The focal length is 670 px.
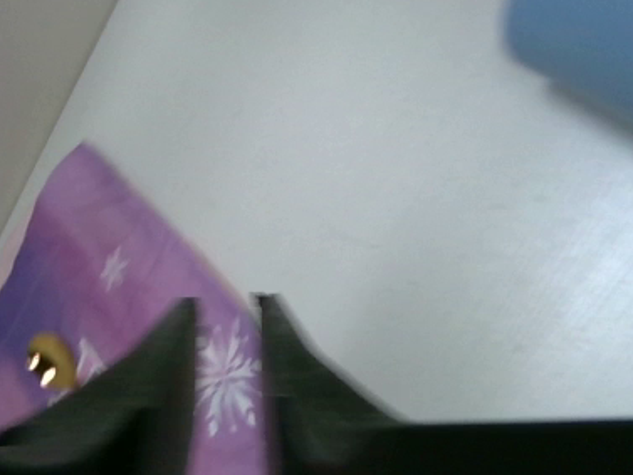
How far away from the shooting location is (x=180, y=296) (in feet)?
1.491

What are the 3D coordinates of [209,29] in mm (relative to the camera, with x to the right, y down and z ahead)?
(-85, -163, 513)

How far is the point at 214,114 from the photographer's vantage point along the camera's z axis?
48.7 centimetres

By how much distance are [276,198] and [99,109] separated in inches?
9.36

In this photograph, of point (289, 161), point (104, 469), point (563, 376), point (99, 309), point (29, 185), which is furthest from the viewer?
point (29, 185)

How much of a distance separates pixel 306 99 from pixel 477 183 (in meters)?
0.138

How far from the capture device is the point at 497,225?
344 millimetres

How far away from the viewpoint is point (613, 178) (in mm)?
317

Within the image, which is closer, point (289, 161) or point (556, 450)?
point (556, 450)

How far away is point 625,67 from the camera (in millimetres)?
265

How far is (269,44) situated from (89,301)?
0.243 meters

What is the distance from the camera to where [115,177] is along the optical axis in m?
0.532

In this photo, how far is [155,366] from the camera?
0.101 m

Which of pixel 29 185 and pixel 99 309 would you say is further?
pixel 29 185

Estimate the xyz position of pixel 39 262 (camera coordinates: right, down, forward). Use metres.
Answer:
(-0.245, 0.022, 0.565)

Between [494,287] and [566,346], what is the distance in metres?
0.044

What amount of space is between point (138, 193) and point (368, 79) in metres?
0.209

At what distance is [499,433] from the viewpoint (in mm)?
35

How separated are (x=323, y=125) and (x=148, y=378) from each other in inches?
13.51

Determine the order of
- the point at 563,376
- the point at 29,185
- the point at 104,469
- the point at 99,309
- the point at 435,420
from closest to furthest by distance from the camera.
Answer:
the point at 104,469, the point at 563,376, the point at 435,420, the point at 99,309, the point at 29,185

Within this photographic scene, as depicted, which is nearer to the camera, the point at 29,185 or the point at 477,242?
the point at 477,242

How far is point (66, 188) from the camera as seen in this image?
55.8cm

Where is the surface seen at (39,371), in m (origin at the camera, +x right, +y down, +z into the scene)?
(-0.227, 0.110, 0.524)
